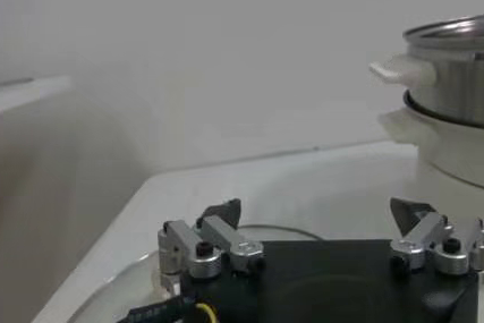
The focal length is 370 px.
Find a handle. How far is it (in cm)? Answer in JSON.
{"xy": [408, 71], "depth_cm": 33.7}
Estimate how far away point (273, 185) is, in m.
0.593
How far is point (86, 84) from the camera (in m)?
0.662
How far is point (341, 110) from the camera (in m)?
0.693
